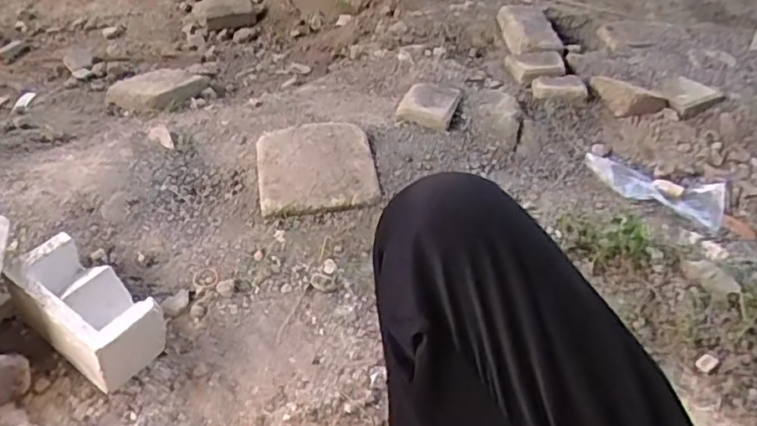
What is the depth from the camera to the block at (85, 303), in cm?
80.4
